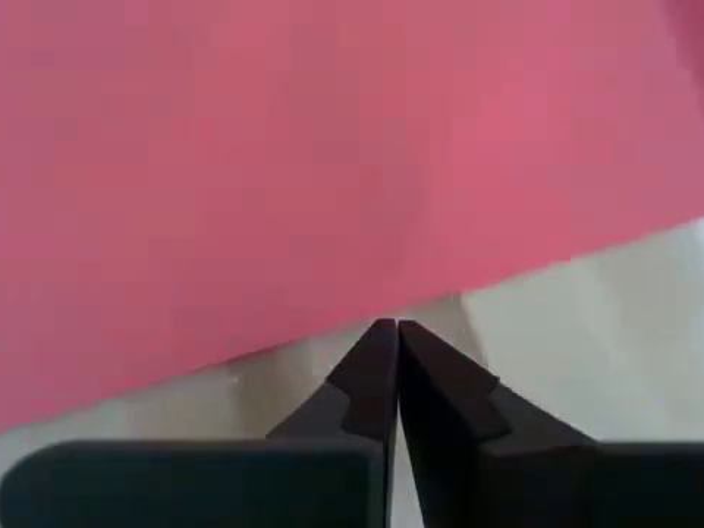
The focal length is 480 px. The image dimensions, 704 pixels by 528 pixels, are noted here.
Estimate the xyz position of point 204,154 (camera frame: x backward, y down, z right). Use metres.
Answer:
(-0.122, -0.028, -0.038)

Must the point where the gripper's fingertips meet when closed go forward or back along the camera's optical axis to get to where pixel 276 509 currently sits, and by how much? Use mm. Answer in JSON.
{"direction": "back", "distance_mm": 74}

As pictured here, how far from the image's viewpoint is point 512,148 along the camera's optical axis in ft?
0.464

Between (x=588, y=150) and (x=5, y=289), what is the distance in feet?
0.533

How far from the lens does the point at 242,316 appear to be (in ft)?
0.383

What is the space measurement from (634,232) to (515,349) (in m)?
0.056

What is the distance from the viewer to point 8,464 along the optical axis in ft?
0.333

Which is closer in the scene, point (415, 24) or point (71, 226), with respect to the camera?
point (71, 226)

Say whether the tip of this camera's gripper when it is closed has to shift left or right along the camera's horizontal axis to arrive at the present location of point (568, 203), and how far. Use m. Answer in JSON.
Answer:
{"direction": "right", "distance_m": 0.053}

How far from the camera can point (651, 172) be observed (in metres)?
0.151

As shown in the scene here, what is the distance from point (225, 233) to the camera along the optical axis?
0.393 ft

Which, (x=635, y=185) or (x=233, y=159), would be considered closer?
(x=233, y=159)

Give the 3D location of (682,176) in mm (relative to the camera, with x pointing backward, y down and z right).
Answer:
(-153, -29, 108)

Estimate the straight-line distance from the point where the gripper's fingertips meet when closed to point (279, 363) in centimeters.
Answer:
3.1

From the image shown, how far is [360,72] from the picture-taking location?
13.6 centimetres

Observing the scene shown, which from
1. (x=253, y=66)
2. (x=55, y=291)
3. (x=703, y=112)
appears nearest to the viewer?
(x=55, y=291)

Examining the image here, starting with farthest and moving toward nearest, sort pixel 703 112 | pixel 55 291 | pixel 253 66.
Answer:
pixel 703 112, pixel 253 66, pixel 55 291

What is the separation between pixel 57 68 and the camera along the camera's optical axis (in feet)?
0.391

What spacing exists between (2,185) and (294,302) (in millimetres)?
73

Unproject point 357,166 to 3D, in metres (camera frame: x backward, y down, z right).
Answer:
(-0.130, -0.027, 0.001)

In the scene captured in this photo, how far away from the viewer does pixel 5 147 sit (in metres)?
0.113

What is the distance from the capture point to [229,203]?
121 millimetres

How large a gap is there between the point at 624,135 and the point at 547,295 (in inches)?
2.43

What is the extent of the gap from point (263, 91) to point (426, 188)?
0.169ft

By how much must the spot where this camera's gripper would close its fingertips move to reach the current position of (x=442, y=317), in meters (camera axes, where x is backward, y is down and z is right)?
(-0.018, -0.004, 0.012)

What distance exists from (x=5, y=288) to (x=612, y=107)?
0.583 feet

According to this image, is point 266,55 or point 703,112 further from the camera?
point 703,112
